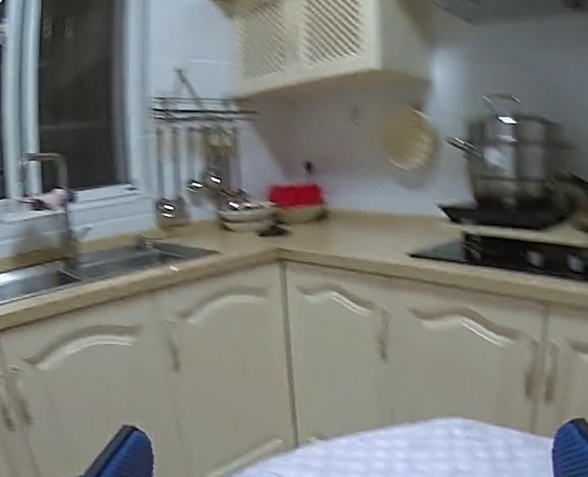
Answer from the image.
**Depth of the point at (376, 212) from the viewer? (in m) Format: JSON**
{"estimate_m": 1.94}

**Does the camera see the point at (445, 75) from a shorter distance than the point at (226, 131)? Format: JSON**
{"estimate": true}

**If I'm looking through this camera, how far away is the point at (483, 20)? (in m) Format: JSON**
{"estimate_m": 1.46}

**How far away does the point at (377, 222) sit from the point where this was shot? (in m) Format: JSON**
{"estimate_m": 1.91}

**Where along the depth axis is the point at (425, 429), counting from the camera? (in m) Format: JSON**
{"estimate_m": 0.57}

**Is the point at (513, 8) out past 2m from the camera? Format: JSON**
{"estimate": false}

**The point at (376, 212) from the point at (377, 222), distance? (in m) Format: JSON**
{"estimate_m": 0.05}

